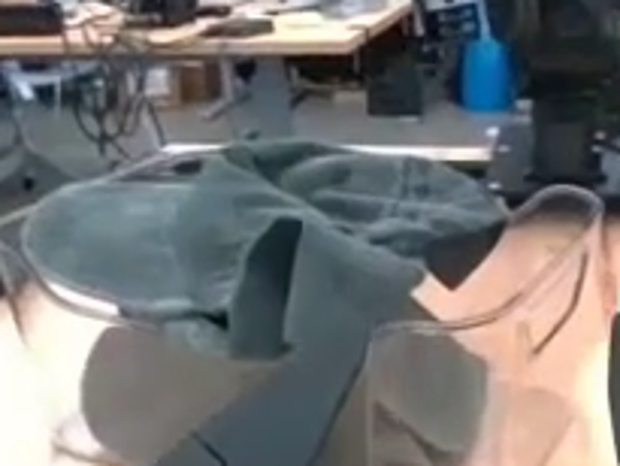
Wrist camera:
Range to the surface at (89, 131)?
about 3643 millimeters
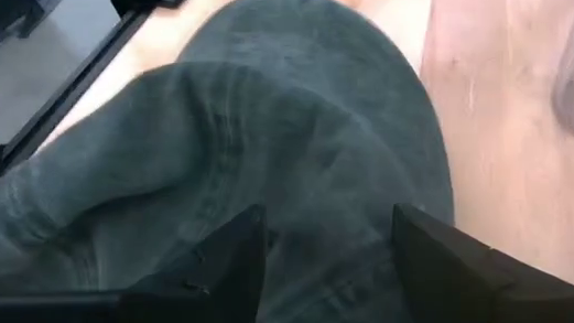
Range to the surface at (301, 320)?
about 102 millimeters
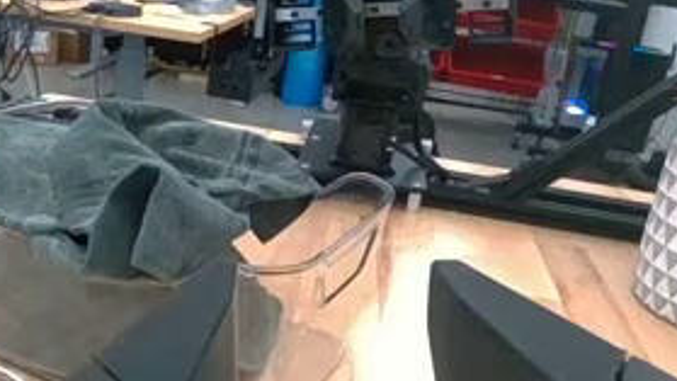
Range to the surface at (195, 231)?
about 333 millimeters
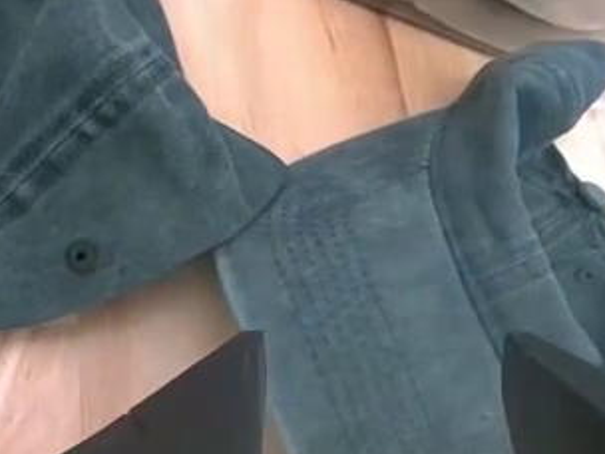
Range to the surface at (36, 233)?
about 188 millimeters
